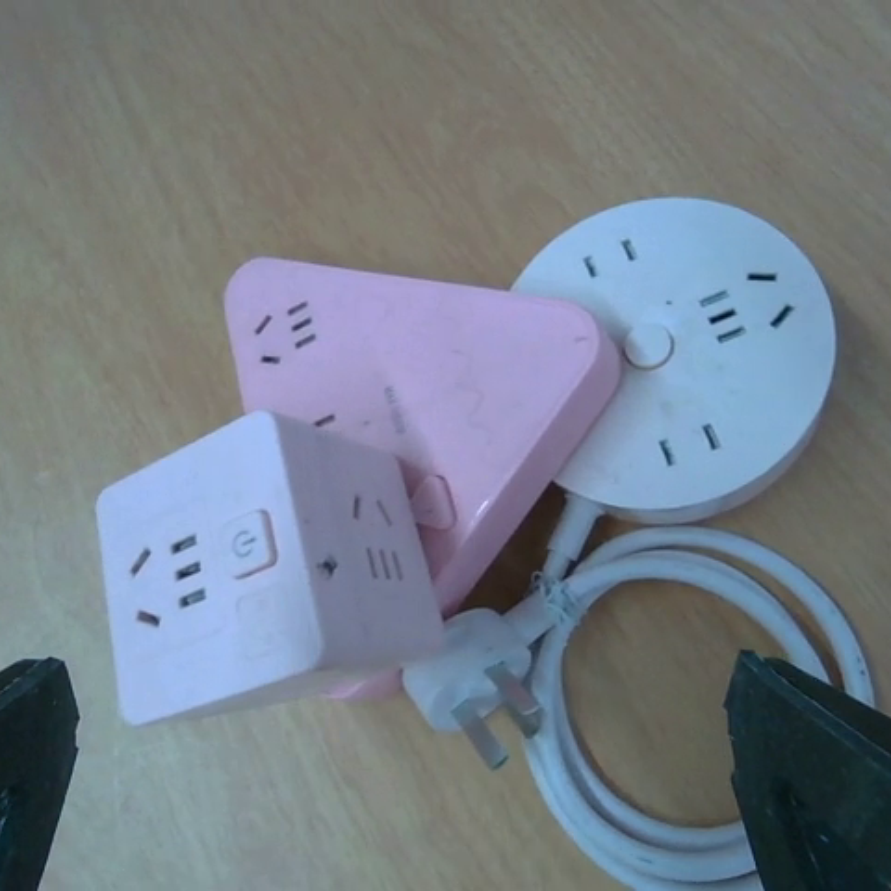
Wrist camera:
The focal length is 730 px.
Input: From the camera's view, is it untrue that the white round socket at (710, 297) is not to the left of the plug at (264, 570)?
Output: No
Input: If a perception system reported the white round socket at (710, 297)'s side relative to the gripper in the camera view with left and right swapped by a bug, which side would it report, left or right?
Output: Left
